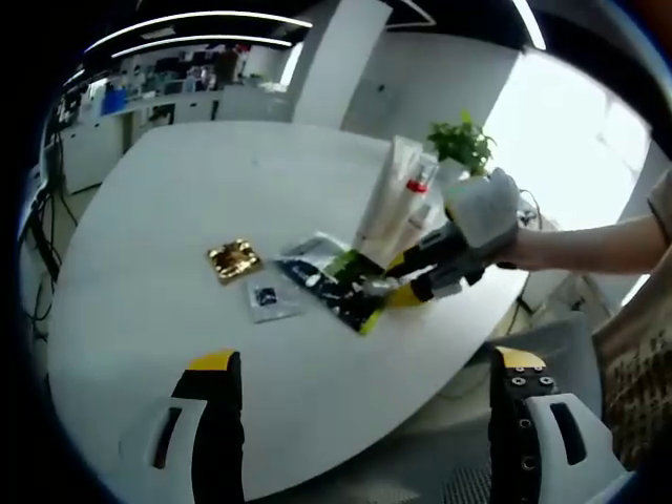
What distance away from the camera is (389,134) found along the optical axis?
8.805 ft

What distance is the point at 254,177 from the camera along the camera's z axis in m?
0.424

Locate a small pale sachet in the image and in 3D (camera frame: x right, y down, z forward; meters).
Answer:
(267, 300), at (-0.103, 0.048, 0.235)

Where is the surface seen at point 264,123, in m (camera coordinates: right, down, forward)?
(-0.432, -0.621, 0.823)

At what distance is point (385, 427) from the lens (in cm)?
17.0

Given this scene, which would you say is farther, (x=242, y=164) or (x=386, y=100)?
(x=386, y=100)

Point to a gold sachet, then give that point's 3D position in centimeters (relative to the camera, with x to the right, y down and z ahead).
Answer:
(234, 259), at (-15.9, 0.2, 25.7)

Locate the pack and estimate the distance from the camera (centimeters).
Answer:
(334, 285), 28.4 centimeters

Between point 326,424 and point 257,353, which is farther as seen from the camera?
point 257,353

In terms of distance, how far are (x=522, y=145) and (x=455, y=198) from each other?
7.663 ft

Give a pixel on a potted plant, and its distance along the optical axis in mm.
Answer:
(460, 142), 841 mm

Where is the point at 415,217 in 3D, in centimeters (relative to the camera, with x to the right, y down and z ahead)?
(8.2, -5.8, 31.0)

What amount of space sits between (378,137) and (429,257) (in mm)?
3050

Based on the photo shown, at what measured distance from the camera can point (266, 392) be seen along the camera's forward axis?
16.3 centimetres

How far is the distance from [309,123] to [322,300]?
282.1 centimetres

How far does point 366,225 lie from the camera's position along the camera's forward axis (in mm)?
316

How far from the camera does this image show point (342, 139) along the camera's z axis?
94.4 centimetres

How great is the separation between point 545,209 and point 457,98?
1574 millimetres

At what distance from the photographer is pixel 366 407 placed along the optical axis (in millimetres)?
182

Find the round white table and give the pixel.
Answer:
[147,189]

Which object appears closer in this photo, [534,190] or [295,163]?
[295,163]

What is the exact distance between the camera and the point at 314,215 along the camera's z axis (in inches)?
15.34
